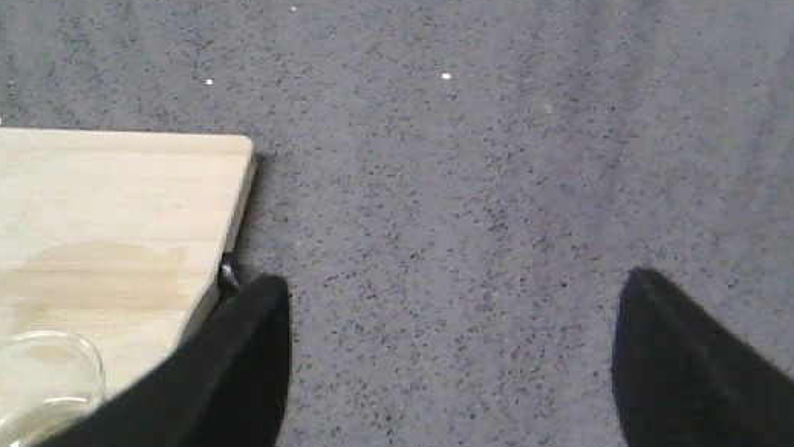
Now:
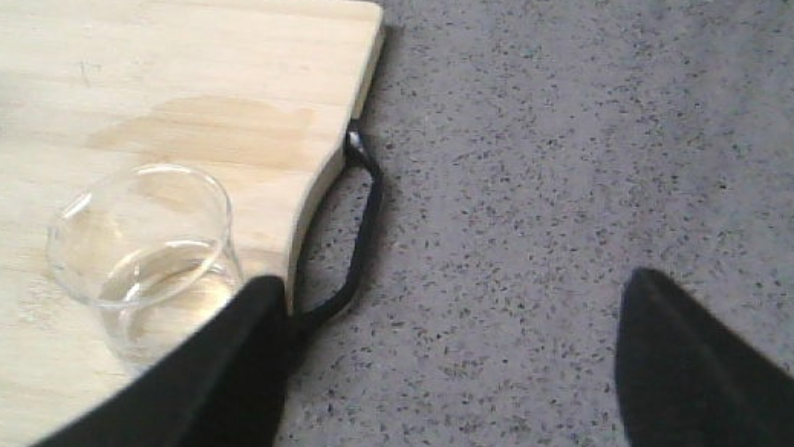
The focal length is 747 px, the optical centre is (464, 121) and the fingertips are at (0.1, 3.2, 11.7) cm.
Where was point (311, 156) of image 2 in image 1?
[185, 294]
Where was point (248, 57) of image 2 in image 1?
[122, 199]
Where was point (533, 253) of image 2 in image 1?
[398, 365]
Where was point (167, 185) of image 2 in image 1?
[42, 349]
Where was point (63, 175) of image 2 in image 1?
out of view
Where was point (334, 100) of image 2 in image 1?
[207, 236]
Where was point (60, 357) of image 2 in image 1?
out of view
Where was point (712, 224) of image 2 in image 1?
[555, 321]
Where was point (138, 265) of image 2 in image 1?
[17, 423]
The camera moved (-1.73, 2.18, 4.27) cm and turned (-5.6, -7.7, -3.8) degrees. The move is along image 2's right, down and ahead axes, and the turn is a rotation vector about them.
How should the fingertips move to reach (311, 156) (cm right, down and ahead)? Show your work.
Match in image 1: (185, 294)
Lens distortion: small
Corrected for the turn = (185, 294) rotated by (5.6, 7.7, 3.8) degrees = (290, 199)
Shift in y = 199 - 156 = 43 px
Pixels from centre = 199 - 121 = 78 px
Depth = (focal length × move down - pixels from centre × move ahead) / shift = (747 × 2.18 - 78 × 4.27) / 43 = (1628.46 - 333.06) / 43 = 1295.4 / 43 = 30.1 cm
Right of the camera = (x - centre x) × depth / focal length = (311 - 464) × 30.1 / 747 = -6.2 cm
Down from the camera = (y - centre y) × depth / focal length = (156 - 121) × 30.1 / 747 = 1.4 cm
Offset = (right, down, depth) - fingertips = (-6.2, 1.4, 30.1) - (0.1, 3.2, 11.7) = (-6.3, -1.8, 18.4) cm
Would the fingertips close on that exact spot? no
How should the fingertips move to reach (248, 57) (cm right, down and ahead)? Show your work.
Match in image 1: (122, 199)
Lens distortion: small
Corrected for the turn = (122, 199) rotated by (5.6, 7.7, 3.8) degrees = (236, 105)
Shift in y = 105 - 57 = 48 px
Pixels from centre = 105 - 121 = -16 px
Depth = (focal length × move down - pixels from centre × move ahead) / shift = (747 × 2.18 - (-16) × 4.27) / 48 = (1628.46 - (-68.32)) / 48 = 1696.78 / 48 = 35.3 cm
Right of the camera = (x - centre x) × depth / focal length = (248 - 464) × 35.3 / 747 = -10.2 cm
Down from the camera = (y - centre y) × depth / focal length = (57 - 121) × 35.3 / 747 = -3.0 cm
Offset = (right, down, depth) - fingertips = (-10.2, -3.0, 35.3) - (0.1, 3.2, 11.7) = (-10.3, -6.2, 23.6) cm
Would the fingertips close on that exact spot? no
